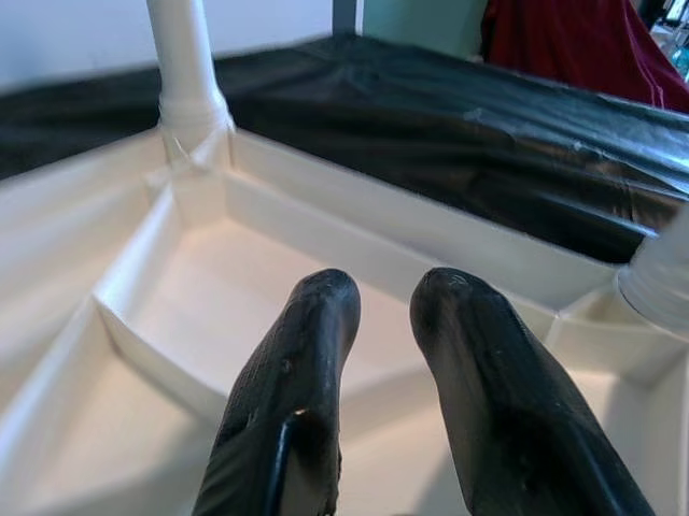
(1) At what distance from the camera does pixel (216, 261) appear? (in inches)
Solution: 8.9
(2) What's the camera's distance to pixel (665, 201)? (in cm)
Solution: 31.6
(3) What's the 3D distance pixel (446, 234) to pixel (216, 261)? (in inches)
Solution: 4.8
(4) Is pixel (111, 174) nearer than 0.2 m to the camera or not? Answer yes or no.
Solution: no
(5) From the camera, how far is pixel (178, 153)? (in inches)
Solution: 11.0
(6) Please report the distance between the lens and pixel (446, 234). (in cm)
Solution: 22.8
